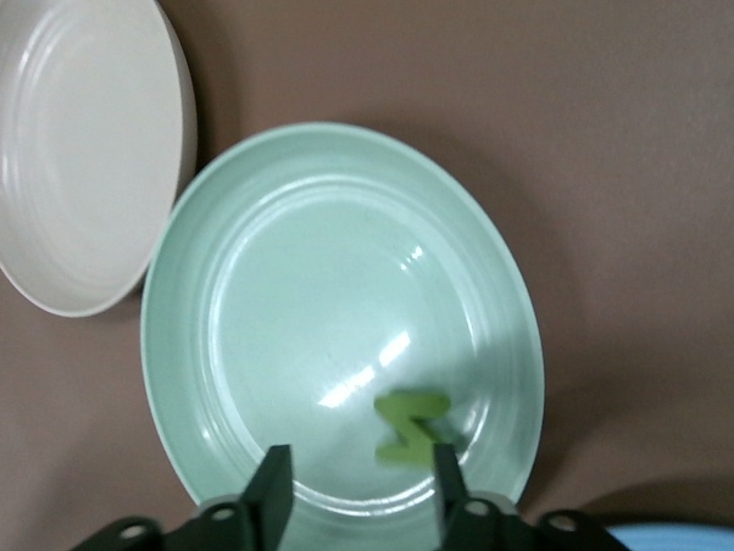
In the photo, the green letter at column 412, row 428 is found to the right of the gripper.
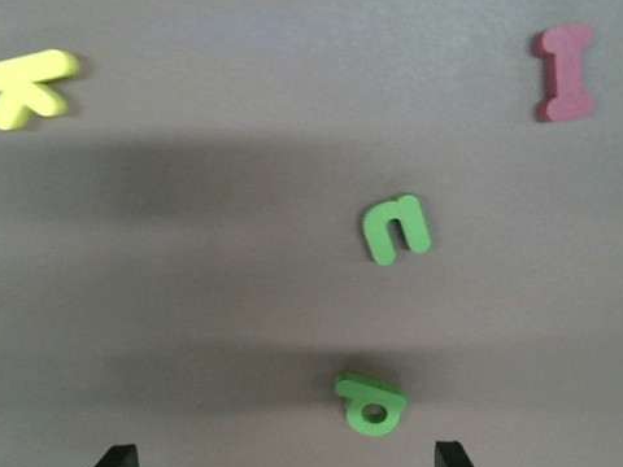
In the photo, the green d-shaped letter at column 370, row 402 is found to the right of the gripper.
